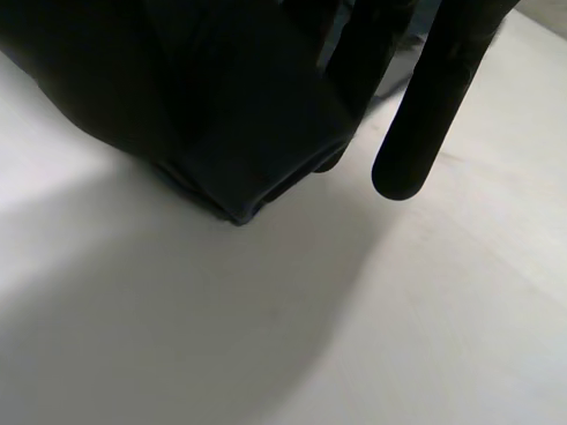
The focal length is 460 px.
What is the Euclidean distance between the spot at 60,221 and the spot at 187,373 (centimetres)? Use a full sentence.
Answer:
Measured point to point, the spot at 60,221 and the spot at 187,373 are 6.0 cm apart.
What's the z-distance of the spot at 368,393 from the camera (centimetres)? Use a full sentence.
Answer:
Measured from the camera, the spot at 368,393 is 13.0 cm away.
what depth is the spot at 103,226 at
In centimetres, please. Use a full sentence.
Answer:
The distance between the lens and the spot at 103,226 is 14.0 cm.
Distance of the spot at 187,373 from the lens (centimetres)? Use a full sentence.
Answer:
The range from the camera to the spot at 187,373 is 11.9 cm.
How far is the spot at 213,370 away from the spot at 103,226 (centimetres)? Use a full sentence.
Answer:
The segment joining the spot at 213,370 and the spot at 103,226 has a length of 5.6 cm.
